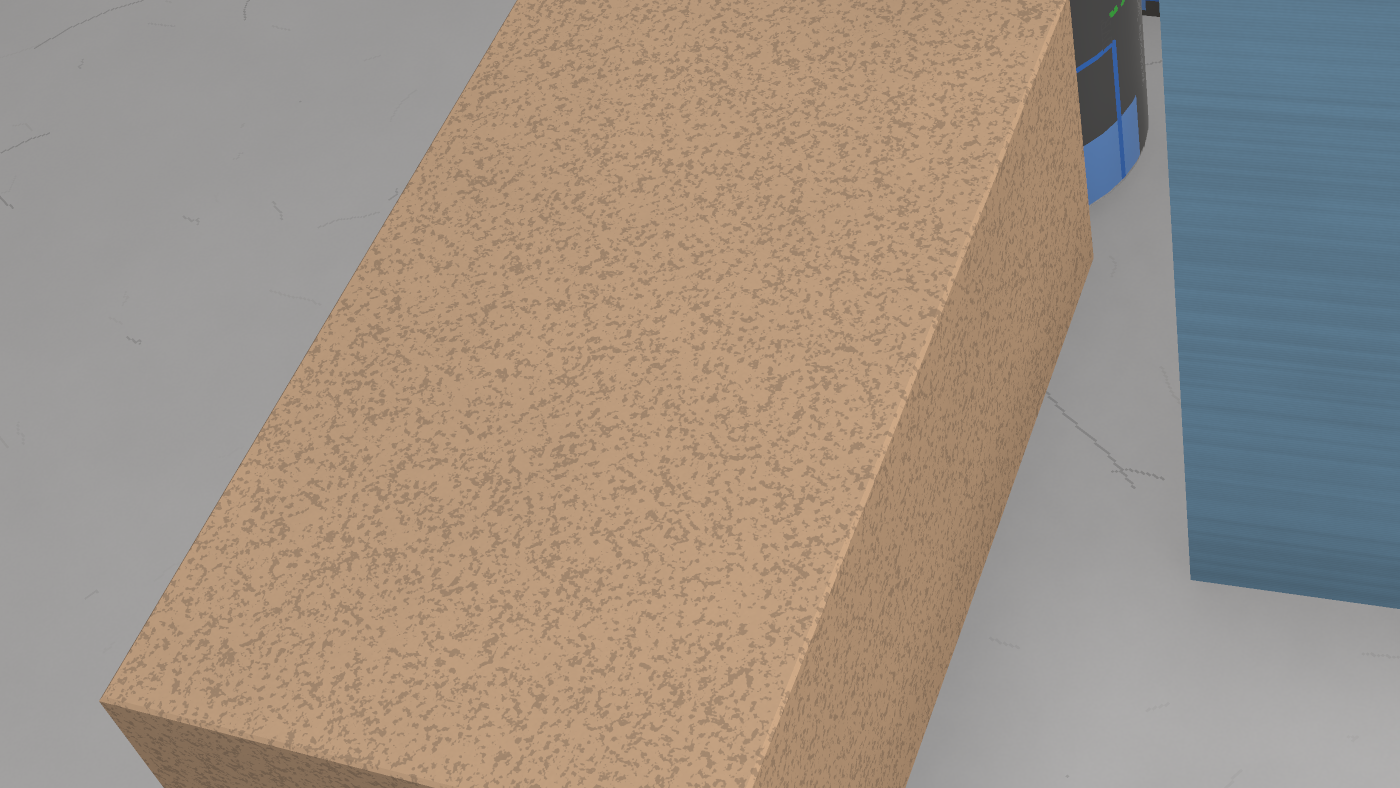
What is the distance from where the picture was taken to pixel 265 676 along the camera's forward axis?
42.8 cm

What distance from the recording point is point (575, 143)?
50.5 cm

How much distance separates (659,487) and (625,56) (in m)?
0.126

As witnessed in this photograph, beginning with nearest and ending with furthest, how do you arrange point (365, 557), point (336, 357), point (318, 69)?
point (365, 557) < point (336, 357) < point (318, 69)

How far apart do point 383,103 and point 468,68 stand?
1.06 inches

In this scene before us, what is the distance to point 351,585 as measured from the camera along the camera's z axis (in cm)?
43.8

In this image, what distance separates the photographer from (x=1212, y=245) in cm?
42.0

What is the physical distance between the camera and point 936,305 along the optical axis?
0.454 m

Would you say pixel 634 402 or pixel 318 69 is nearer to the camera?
pixel 634 402

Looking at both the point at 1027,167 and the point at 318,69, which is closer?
the point at 1027,167

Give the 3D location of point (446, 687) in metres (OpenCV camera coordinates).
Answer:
(-0.047, 0.054, 0.418)

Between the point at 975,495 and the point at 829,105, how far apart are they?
9.2 cm

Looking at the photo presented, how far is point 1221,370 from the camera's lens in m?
0.447

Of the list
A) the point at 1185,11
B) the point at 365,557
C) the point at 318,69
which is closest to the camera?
the point at 1185,11

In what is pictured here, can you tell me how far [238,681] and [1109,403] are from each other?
0.735 ft

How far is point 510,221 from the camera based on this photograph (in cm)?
49.3

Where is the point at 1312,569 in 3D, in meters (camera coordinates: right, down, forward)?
(0.132, 0.038, 0.490)

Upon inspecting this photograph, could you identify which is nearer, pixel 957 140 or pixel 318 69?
pixel 957 140

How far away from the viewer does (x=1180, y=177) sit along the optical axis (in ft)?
1.342

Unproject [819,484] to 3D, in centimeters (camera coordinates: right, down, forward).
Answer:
(2.3, 1.7, 43.1)

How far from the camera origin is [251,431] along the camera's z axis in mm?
592

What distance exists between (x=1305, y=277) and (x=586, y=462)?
0.464 feet

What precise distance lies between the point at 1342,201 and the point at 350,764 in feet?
0.672
